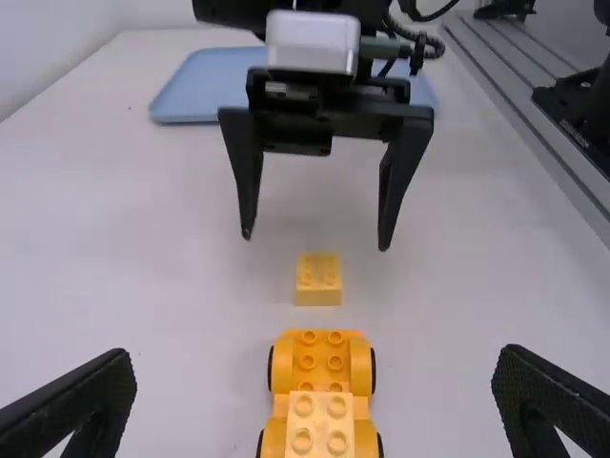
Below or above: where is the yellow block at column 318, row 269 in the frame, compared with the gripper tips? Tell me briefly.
In the frame, the yellow block at column 318, row 269 is above the gripper tips.

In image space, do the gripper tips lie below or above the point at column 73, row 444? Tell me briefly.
The gripper tips appear above the point at column 73, row 444 in the frame.

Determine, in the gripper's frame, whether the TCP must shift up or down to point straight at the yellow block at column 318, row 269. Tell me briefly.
It's down.

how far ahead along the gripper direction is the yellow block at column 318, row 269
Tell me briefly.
The yellow block at column 318, row 269 is 16 cm ahead.

